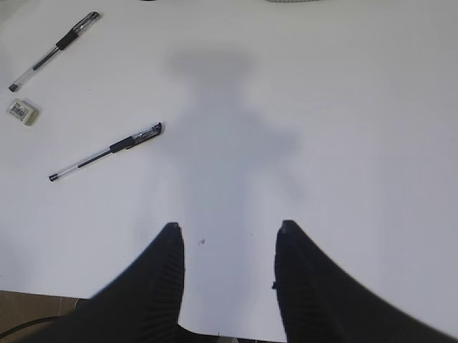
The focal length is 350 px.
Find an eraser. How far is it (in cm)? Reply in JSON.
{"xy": [22, 111], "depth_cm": 44.5}
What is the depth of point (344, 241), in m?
0.382
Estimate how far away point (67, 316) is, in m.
0.068
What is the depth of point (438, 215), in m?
0.374
